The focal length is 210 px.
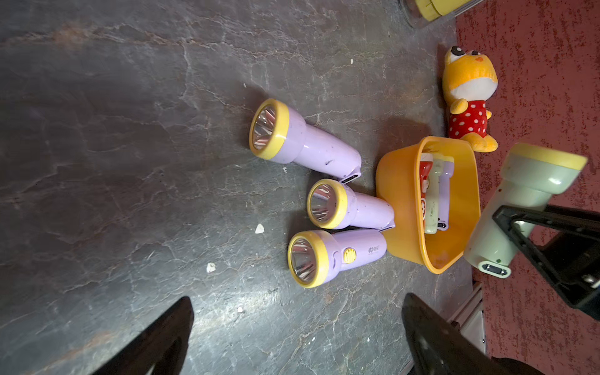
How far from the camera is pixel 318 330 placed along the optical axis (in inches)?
8.88

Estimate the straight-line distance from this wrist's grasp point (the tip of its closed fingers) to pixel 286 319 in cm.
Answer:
12.8

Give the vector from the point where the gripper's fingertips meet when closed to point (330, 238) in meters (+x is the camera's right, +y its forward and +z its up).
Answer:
(0.030, 0.097, 0.006)

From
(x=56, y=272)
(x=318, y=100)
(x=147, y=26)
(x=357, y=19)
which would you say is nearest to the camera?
(x=56, y=272)

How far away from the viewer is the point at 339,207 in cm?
19.0

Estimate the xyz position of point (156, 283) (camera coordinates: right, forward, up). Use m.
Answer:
(-0.095, 0.142, -0.062)

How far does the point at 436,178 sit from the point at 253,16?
32.6 centimetres

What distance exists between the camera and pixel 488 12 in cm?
55.4

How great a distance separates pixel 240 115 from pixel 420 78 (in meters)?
0.397

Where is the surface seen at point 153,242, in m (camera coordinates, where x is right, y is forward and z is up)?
(-0.097, 0.142, -0.036)

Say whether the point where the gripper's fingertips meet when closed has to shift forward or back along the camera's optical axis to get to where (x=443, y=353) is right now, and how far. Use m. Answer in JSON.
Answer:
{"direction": "back", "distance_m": 0.026}

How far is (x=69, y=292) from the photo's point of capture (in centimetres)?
11.8

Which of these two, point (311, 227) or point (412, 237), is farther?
point (412, 237)

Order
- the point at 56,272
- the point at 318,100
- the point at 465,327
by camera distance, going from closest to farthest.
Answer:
the point at 56,272
the point at 318,100
the point at 465,327

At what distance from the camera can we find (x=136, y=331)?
0.134 m

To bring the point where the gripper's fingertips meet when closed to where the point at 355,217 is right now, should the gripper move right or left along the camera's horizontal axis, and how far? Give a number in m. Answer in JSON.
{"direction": "right", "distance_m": 0.059}

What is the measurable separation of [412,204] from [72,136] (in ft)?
0.976

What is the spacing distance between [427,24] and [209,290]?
523 millimetres

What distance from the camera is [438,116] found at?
460mm

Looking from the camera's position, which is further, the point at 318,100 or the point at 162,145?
the point at 318,100

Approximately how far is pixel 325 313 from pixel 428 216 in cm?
21.8

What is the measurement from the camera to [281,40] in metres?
0.215

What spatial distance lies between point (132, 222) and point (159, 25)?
13.1 centimetres

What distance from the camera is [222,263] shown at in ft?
0.553

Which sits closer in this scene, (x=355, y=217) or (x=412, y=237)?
(x=355, y=217)

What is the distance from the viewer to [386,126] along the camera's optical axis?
0.329 metres

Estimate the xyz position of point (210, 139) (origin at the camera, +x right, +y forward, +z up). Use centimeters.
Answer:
(-6.9, 16.8, 3.4)
